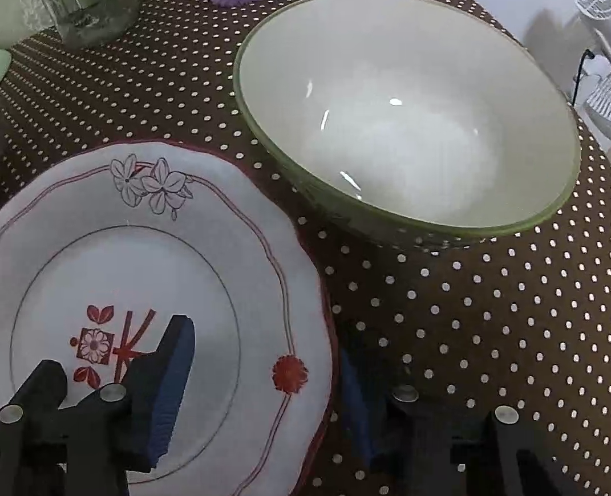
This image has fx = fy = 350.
the spot at (x=172, y=211) depth from viewpoint = 13.5 cm
the round tabletop @ (x=517, y=331) distance to camera = 13.2 cm
the spot at (x=25, y=168) depth from viewpoint = 17.2 cm
the spot at (x=31, y=348) camera distance = 11.8 cm
depth at the spot at (x=4, y=8) = 22.0 cm
lens-to-spot at (x=513, y=50) distance = 11.3 cm
